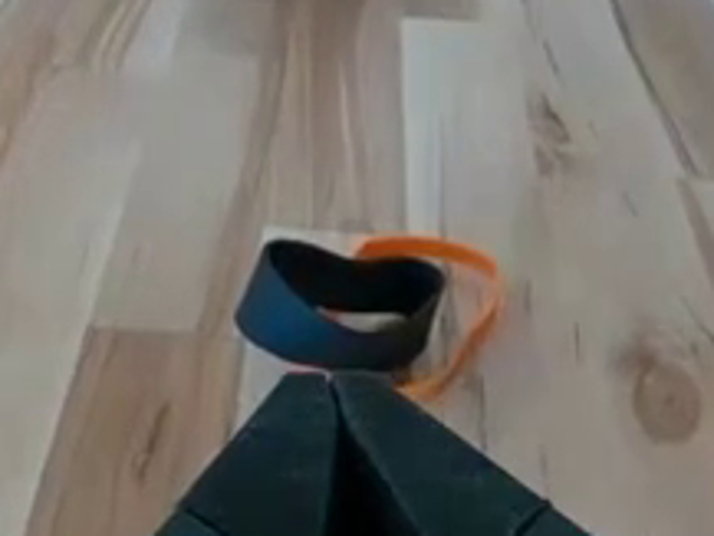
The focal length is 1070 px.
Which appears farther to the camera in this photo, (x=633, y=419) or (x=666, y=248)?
(x=666, y=248)

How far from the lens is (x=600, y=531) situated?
0.251 metres

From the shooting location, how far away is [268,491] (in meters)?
0.077

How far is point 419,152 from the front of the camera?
36.2cm

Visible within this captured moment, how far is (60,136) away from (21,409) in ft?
0.403

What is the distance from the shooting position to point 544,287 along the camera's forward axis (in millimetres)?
315

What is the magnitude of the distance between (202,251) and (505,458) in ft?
0.353

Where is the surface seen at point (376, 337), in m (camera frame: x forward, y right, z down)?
(0.263, 0.004, 0.017)

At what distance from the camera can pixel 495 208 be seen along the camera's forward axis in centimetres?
34.1

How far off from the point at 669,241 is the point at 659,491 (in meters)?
0.099

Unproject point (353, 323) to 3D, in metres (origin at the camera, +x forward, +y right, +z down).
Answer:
(0.285, -0.002, 0.015)

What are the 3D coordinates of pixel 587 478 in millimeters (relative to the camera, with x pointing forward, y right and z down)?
(263, 54, 50)

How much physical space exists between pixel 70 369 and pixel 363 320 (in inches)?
3.08

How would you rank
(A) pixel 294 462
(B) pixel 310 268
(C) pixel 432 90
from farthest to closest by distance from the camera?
1. (C) pixel 432 90
2. (B) pixel 310 268
3. (A) pixel 294 462

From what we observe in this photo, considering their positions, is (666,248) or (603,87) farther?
(603,87)

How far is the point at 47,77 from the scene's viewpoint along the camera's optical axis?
38.2 centimetres

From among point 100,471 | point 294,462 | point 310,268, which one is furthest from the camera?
point 310,268

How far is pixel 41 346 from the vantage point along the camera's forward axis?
0.278 m

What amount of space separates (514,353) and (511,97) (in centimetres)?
13.3

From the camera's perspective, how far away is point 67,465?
24.9cm

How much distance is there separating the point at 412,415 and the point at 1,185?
26.7 cm

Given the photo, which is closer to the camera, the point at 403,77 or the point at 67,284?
the point at 67,284

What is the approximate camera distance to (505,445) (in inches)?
10.56
